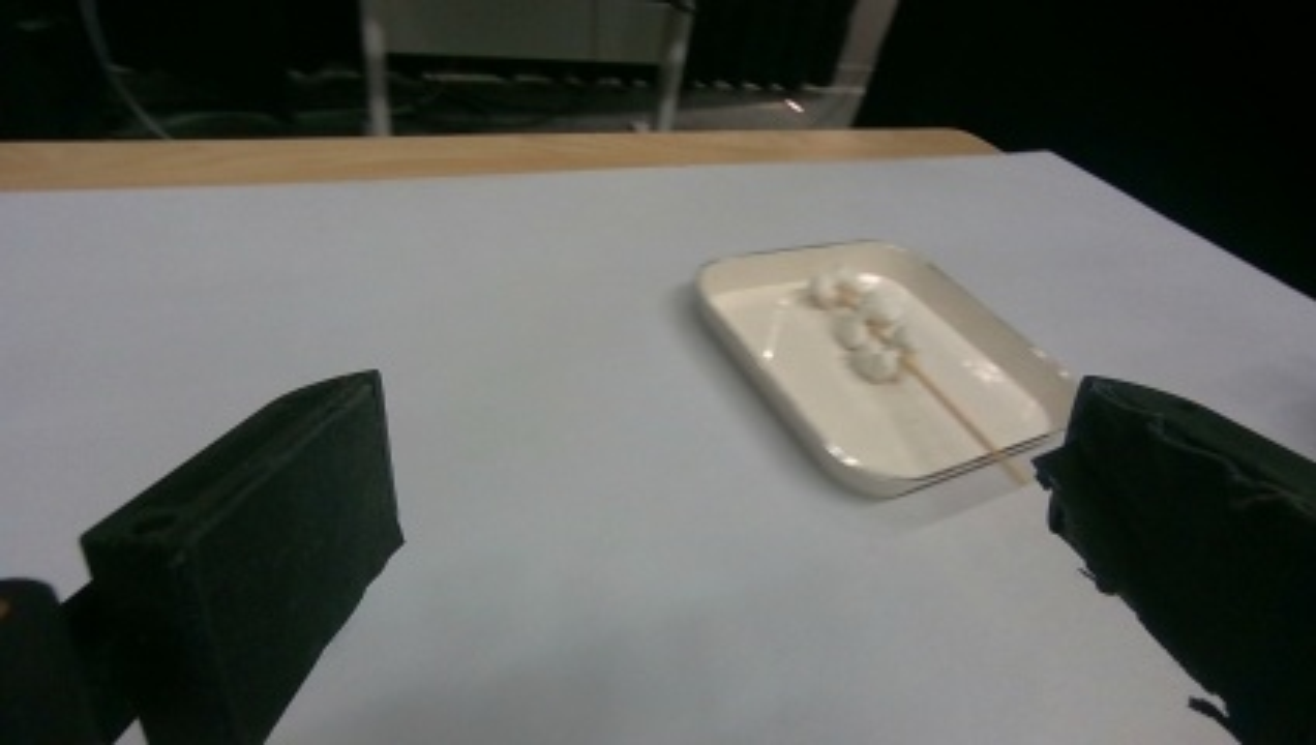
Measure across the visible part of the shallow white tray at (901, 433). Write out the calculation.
Real span: about 15.3 cm
Opposite edges: (742, 258), (995, 458)
Span in the image = sqrt((995 - 742)^2 + (458 - 258)^2) = 323 px
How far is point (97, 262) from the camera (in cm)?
28.4
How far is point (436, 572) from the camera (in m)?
0.21
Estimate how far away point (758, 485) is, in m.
0.26
